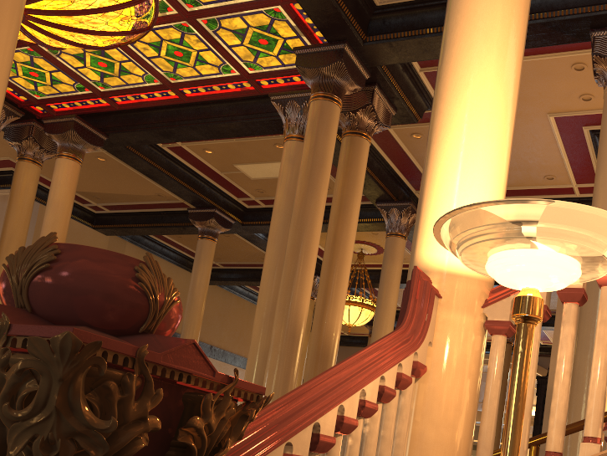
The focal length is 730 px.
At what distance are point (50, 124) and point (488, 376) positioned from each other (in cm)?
1034

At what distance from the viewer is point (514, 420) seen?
1.82 meters

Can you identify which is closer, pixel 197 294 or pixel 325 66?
pixel 325 66

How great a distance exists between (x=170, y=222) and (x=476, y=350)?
13.7 metres

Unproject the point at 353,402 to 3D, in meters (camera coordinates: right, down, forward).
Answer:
(0.15, 0.51, 2.10)

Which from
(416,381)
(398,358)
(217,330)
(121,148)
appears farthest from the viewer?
(217,330)

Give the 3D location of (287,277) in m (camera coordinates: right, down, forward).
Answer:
(-0.18, 0.53, 7.96)

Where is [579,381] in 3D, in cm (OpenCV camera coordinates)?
(255, 137, 638)

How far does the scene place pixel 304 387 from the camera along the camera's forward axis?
6.39 feet

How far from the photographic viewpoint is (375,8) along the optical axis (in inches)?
329

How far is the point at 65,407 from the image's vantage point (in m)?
0.99

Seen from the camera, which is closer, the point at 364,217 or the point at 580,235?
the point at 580,235

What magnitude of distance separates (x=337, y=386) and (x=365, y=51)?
6979 mm

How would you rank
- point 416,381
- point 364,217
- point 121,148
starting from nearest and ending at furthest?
point 416,381 < point 121,148 < point 364,217

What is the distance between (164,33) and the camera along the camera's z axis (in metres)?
9.63

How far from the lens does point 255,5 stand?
28.5 ft

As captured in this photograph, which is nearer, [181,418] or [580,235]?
[181,418]

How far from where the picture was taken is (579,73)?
871 centimetres

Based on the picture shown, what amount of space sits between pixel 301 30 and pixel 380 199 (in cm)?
420

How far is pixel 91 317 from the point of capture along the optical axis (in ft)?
3.87

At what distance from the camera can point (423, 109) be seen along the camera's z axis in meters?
9.90

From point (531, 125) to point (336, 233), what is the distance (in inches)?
126

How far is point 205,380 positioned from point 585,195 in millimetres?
11437
